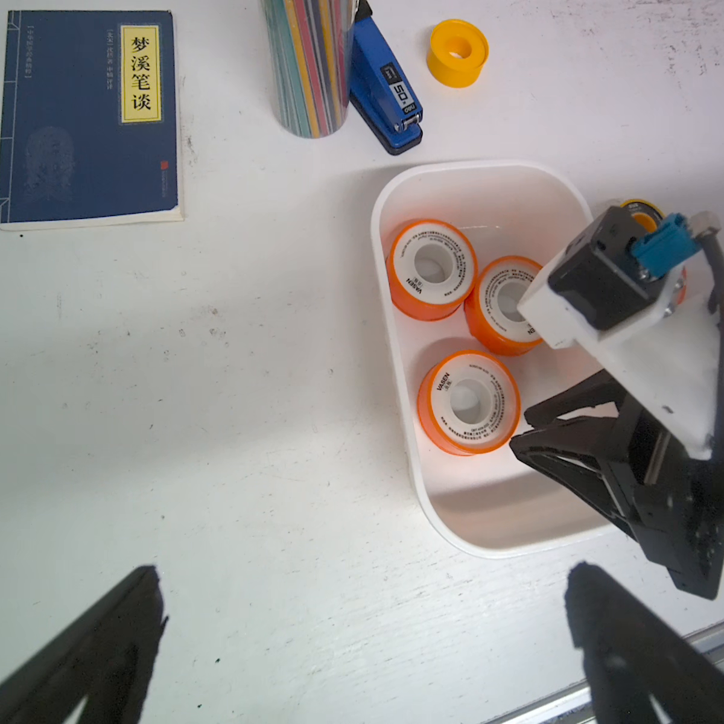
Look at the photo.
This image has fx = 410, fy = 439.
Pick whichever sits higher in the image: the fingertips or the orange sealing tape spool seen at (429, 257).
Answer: The orange sealing tape spool seen at (429, 257)
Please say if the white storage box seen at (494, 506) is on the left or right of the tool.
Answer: Right
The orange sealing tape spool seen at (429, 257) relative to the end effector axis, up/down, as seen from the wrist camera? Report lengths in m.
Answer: Up by 0.01 metres
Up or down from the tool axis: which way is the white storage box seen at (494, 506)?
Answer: Down
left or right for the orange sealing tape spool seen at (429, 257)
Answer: Right
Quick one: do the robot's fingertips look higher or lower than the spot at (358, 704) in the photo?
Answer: Higher
